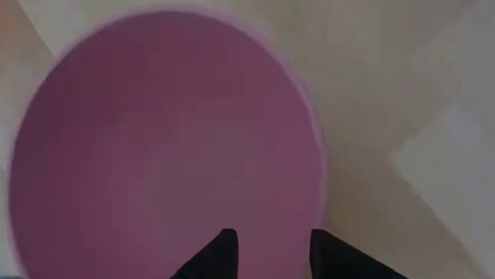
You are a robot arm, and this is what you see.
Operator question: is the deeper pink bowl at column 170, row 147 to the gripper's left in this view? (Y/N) Y
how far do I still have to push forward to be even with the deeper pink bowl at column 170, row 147 Approximately 9.9 cm
